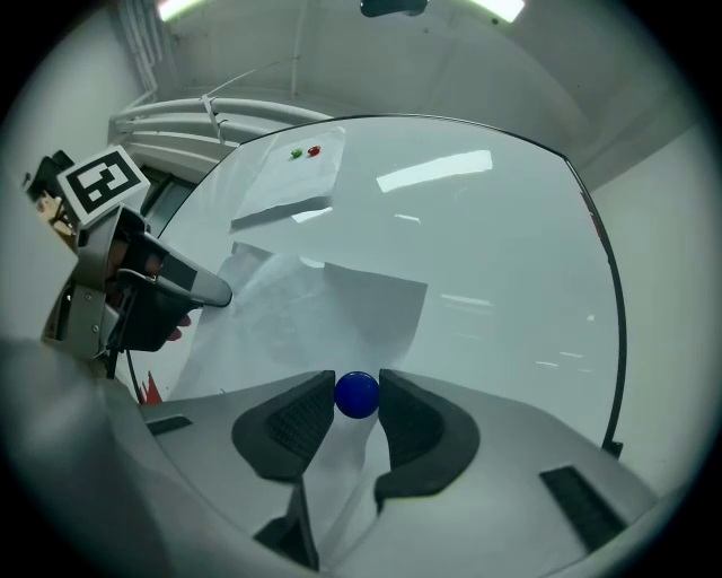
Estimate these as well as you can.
Which is nearer in depth, the blue magnet or point <368, 236>?
Answer: The blue magnet is the nearer one.
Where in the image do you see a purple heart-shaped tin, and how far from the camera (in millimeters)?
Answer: I can't answer that: there isn't a purple heart-shaped tin in the photo.
